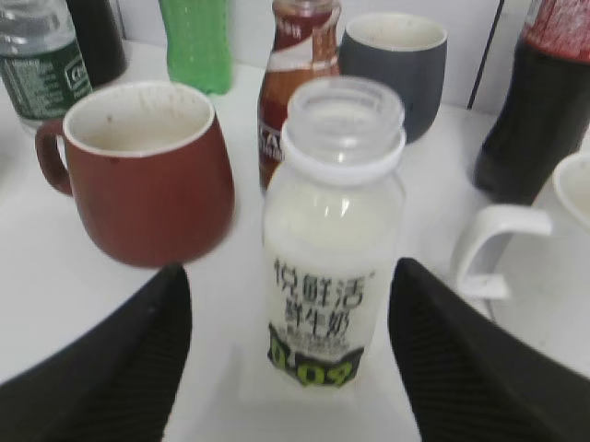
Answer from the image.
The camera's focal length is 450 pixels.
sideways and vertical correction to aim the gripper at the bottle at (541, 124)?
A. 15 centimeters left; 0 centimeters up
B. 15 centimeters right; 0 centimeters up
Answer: B
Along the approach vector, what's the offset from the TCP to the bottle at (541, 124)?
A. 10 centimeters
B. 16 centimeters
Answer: B
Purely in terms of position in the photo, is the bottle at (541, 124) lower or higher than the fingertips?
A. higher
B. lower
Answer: A
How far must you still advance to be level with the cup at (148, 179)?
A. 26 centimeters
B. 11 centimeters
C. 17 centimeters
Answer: B
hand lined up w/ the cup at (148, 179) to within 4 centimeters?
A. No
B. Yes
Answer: A
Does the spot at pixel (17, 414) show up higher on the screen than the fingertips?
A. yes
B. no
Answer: B
